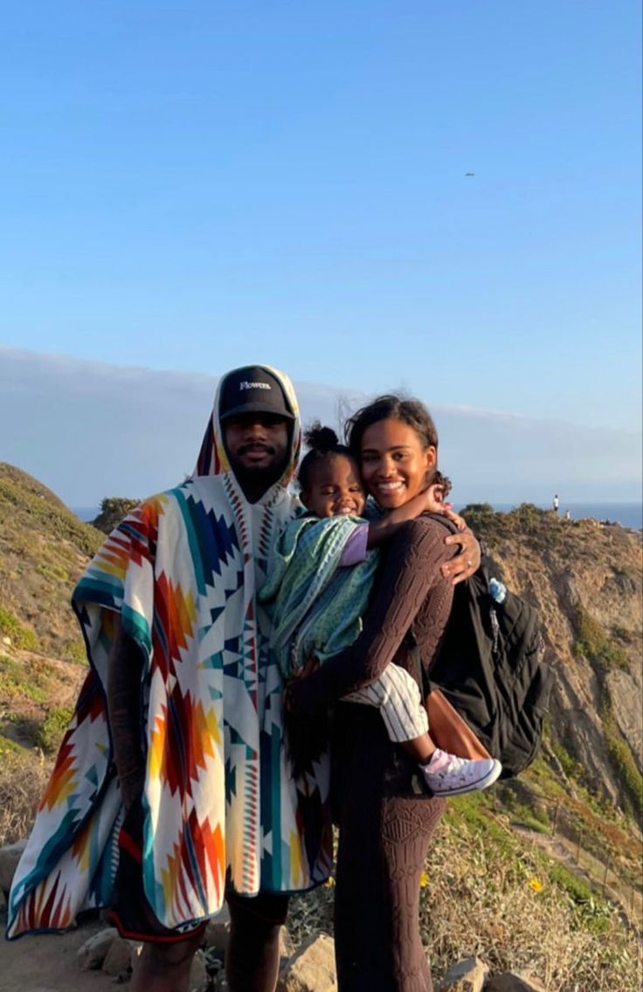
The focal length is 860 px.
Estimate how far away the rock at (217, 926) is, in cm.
325.4
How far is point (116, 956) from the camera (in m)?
3.168
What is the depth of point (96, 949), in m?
3.246
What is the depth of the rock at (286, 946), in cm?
326.0
